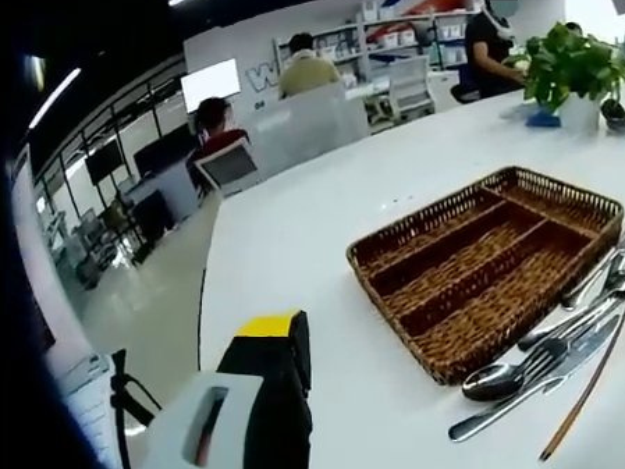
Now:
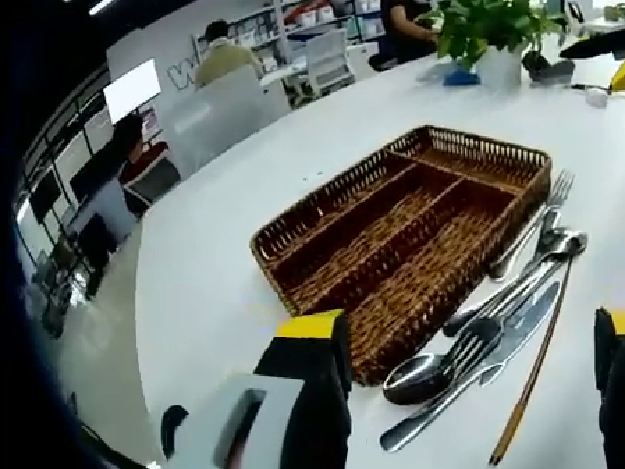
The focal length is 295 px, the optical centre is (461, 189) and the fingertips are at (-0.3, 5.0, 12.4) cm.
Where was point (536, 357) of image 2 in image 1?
[592, 374]
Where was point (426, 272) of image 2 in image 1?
[509, 296]
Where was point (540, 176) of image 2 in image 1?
[613, 223]
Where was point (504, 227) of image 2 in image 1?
[579, 264]
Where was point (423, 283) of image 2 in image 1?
[506, 305]
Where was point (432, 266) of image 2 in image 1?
[514, 291]
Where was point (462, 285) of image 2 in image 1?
[540, 310]
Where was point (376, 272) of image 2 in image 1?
[466, 291]
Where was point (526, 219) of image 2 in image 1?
[598, 260]
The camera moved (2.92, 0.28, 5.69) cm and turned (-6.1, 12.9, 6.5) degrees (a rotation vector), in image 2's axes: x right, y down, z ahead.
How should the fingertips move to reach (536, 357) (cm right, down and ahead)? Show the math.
Same point in image 1: (592, 374)
Lens distortion: too large to triangulate
Estimated depth ~ 22.1 cm
Right of the camera ~ 6.5 cm
Down from the camera ~ 14.7 cm
Offset = (right, down, depth) - fingertips = (6.5, 14.7, 22.1) - (-0.3, 5.0, 12.4) = (6.8, 9.7, 9.7) cm
Between the fingers? no
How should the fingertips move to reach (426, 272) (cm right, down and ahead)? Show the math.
Same point in image 1: (509, 296)
Lens distortion: too large to triangulate
Estimated depth ~ 30.8 cm
Right of the camera ~ -3.8 cm
Down from the camera ~ 9.0 cm
Offset = (right, down, depth) - fingertips = (-3.8, 9.0, 30.8) - (-0.3, 5.0, 12.4) = (-3.5, 4.0, 18.4) cm
Between the fingers? no
